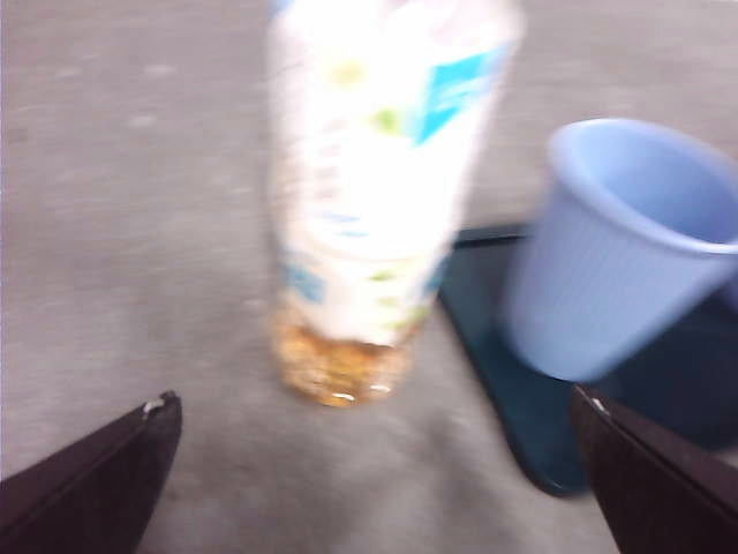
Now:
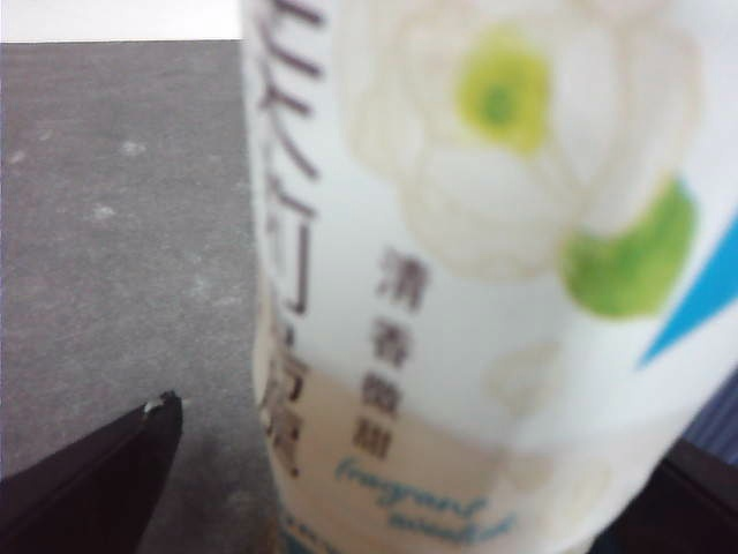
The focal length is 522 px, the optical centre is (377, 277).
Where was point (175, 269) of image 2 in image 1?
[201, 165]
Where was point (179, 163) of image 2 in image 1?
[200, 84]
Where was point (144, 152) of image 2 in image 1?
[171, 74]
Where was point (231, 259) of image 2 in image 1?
[242, 160]
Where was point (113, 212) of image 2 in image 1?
[151, 120]
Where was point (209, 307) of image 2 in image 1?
[227, 193]
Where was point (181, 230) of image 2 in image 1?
[204, 137]
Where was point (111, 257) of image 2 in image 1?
[153, 153]
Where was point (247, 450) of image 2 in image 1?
[254, 281]
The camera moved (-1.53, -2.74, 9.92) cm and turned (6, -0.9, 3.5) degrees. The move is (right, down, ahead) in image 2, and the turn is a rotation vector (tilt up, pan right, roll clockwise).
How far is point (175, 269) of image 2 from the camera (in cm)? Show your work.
Match in image 1: (201, 165)
Lens distortion: small
With the camera's turn undone = (201, 165) rotated by (-6, 0.9, -3.5) degrees = (208, 232)
Shift in y = 232 - 269 = -37 px
Pixels from centre = 232 - 277 = -45 px
Depth = (focal length · move down - pixels from centre · move ahead) / shift = (522 · (-2.74) - (-45) · 9.92) / (-37) = (-1430.28 - (-446.4)) / (-37) = -983.88 / (-37) = 26.6 cm
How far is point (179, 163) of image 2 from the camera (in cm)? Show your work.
Match in image 1: (200, 84)
Lens distortion: small
With the camera's turn undone = (200, 84) rotated by (-6, 0.9, -3.5) degrees = (205, 155)
Shift in x = 205 - 179 = 26 px
Pixels from centre = 205 - 377 = -172 px
Depth = (focal length · move right - pixels from centre · move ahead) / shift = (522 · (-1.53) - (-172) · 9.92) / 26 = (-798.66 - (-1706.24)) / 26 = 907.58 / 26 = 34.9 cm
